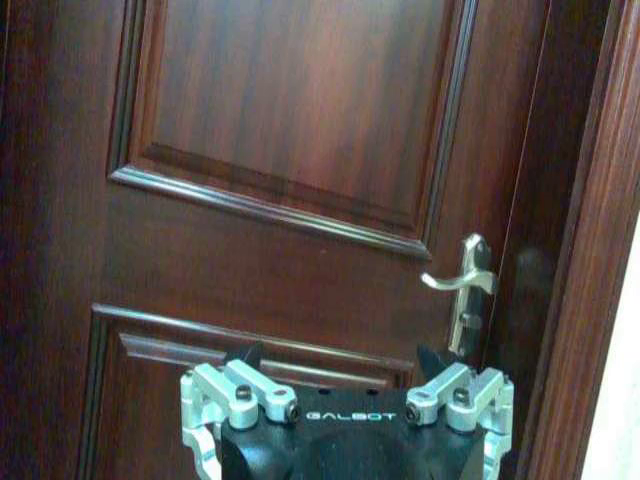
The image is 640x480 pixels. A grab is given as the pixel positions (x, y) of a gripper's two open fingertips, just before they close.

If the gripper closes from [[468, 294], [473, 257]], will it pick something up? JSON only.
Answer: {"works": true}

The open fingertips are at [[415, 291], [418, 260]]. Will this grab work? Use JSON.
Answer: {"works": false, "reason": "off_balance"}

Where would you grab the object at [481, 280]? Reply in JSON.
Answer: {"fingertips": [[447, 293], [450, 263]]}

